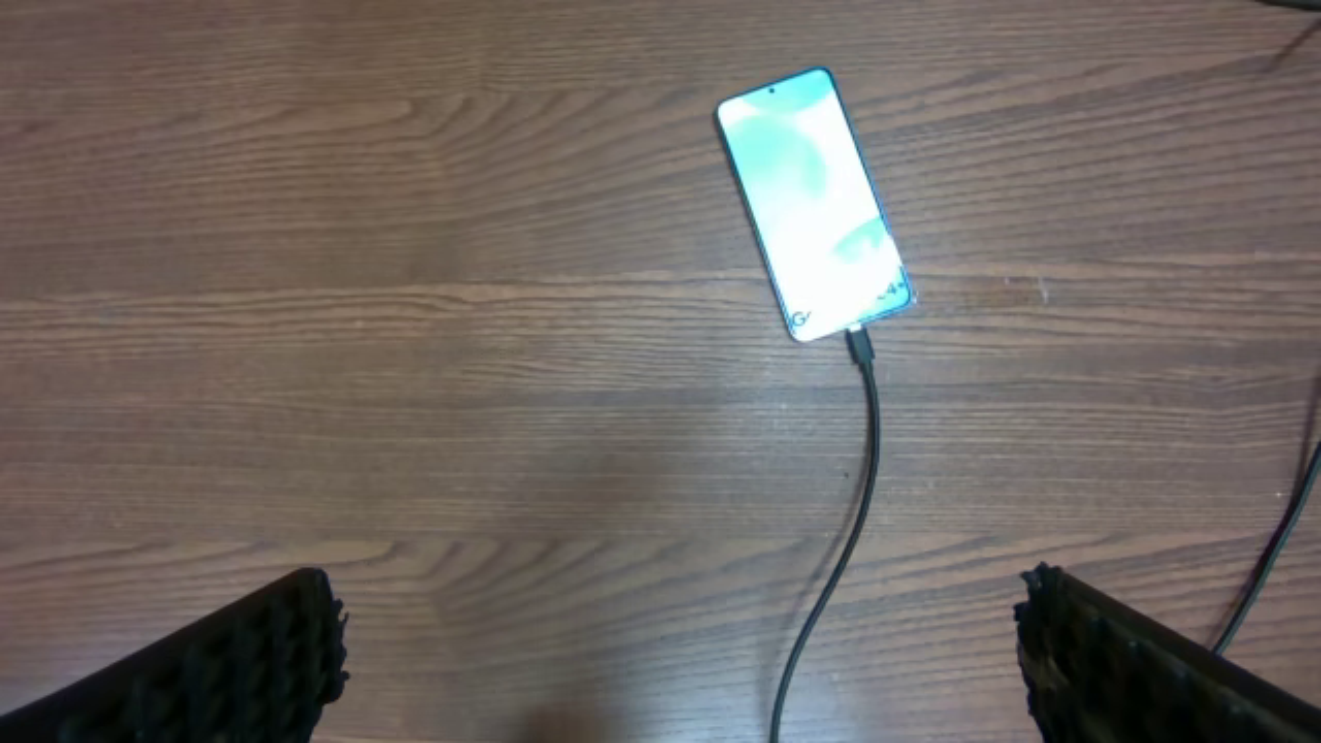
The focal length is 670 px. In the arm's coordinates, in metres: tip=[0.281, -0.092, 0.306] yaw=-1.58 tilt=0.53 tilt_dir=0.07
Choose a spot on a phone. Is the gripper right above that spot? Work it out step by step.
Phone: at (781, 122)
Spot straight below the gripper: (683, 468)
Gap right in the image ≈ 0.057 m
Gap up in the image ≈ 0.210 m
Image right, in the arm's axes = (cos(yaw), sin(yaw)) = (cos(-1.58), sin(-1.58)) = (-0.009, -1.000)
Image up, in the arm's axes = (-sin(yaw), cos(yaw)) = (1.000, -0.009)
Move = gap right × image right + gap up × image up = 0.057 × (-0.009, -1.000) + 0.210 × (1.000, -0.009) = (0.209, -0.059) m
Goal = tip + move = (0.281, -0.092) + (0.209, -0.059) = (0.490, -0.151) m
Length of the move = √(0.209² + (-0.059)²) = 0.217 m
Lined up (within 0.02 m)? 0.217 ≥ 0.02, so no
